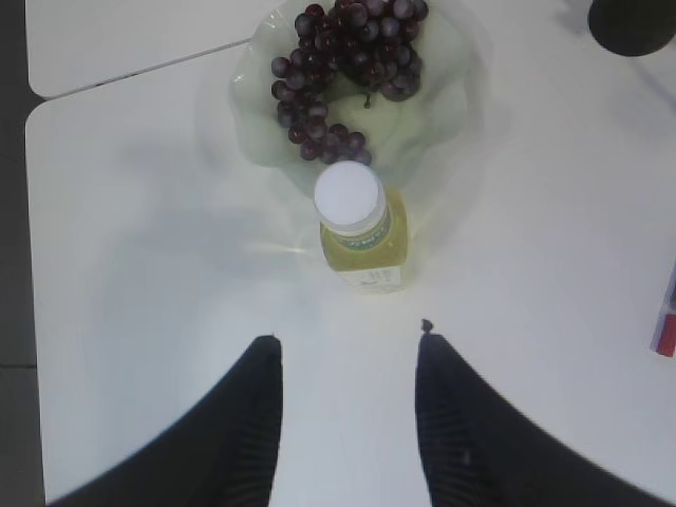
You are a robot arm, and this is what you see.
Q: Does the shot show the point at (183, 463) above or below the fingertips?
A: Below.
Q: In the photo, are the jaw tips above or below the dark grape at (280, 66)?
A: Below.
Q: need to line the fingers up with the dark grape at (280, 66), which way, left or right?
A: Left.
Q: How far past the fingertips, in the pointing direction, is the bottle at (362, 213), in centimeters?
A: Approximately 17.0 cm.
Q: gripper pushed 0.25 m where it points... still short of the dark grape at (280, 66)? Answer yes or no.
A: Yes.
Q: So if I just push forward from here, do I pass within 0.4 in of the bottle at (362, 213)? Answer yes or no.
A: No.
